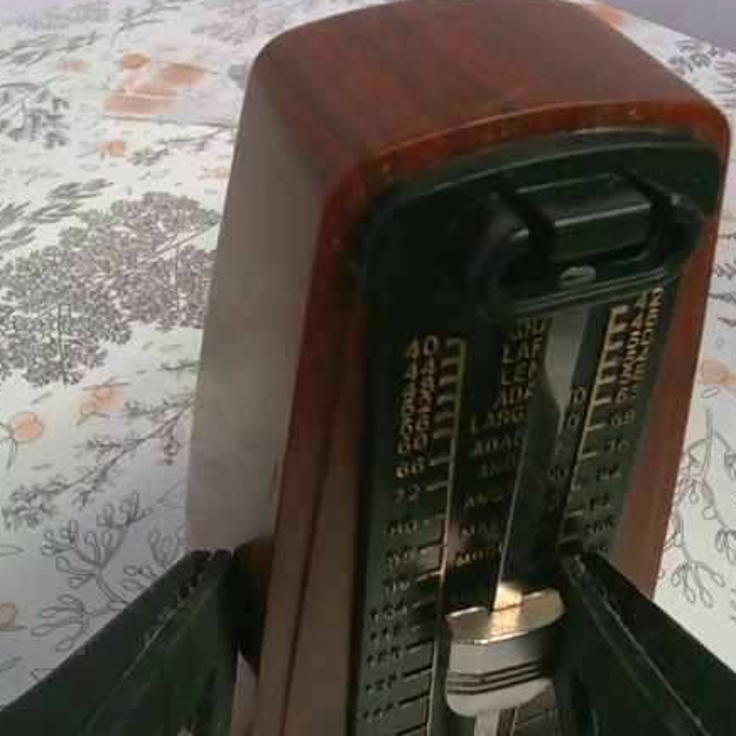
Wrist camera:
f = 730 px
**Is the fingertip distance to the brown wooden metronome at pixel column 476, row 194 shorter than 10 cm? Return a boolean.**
true

